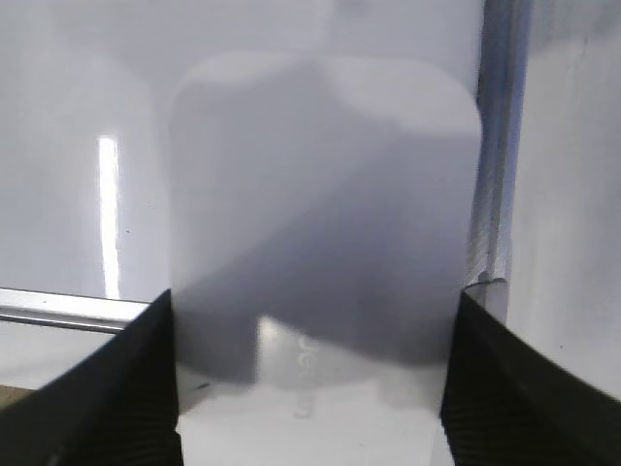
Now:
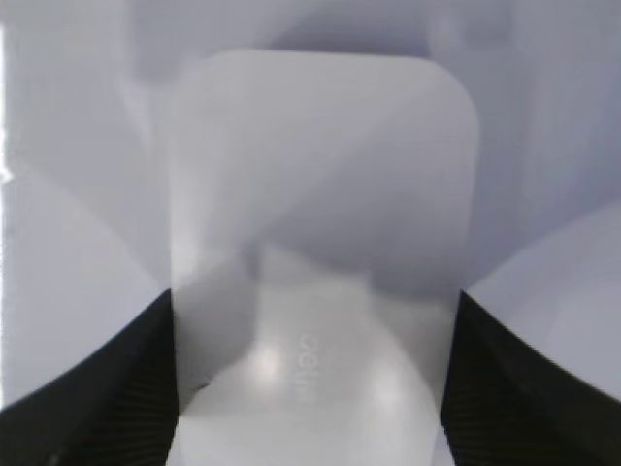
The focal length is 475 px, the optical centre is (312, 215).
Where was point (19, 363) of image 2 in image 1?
[76, 56]
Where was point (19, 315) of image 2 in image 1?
[73, 15]
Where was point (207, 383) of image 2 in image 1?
moved
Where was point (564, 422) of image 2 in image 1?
on the gripper
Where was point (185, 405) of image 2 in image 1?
moved
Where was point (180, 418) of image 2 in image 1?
moved
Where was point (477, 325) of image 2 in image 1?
on the gripper
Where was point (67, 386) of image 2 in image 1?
on the gripper
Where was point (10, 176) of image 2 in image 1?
out of view
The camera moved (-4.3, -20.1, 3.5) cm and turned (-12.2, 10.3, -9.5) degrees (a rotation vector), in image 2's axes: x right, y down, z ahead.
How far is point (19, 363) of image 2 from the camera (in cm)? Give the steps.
Match in image 1: (76, 56)
Lens distortion: small
Without the rotation = (76, 56) rotated by (12.2, -10.3, 9.5) degrees = (-33, -152)
Disparity in y = -152 − 363 = -515 px
Pixels from centre = -152 − 215 = -367 px
Depth = (focal length × move down − pixels from centre × move ahead) / disparity = (475 × (-20.1) − (-367) × 3.5) / (-515) = (-9547.5 − (-1284.5)) / (-515) = -8263 / (-515) = 16.0 cm
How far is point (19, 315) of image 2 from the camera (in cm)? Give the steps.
Match in image 1: (73, 15)
Lens distortion: small
Without the rotation = (73, 15) rotated by (12.2, -10.3, 9.5) degrees = (-35, -212)
Disparity in y = -212 − 315 = -527 px
Pixels from centre = -212 − 215 = -427 px
Depth = (focal length × move down − pixels from centre × move ahead) / disparity = (475 × (-20.1) − (-427) × 3.5) / (-527) = (-9547.5 − (-1494.5)) / (-527) = -8053 / (-527) = 15.3 cm
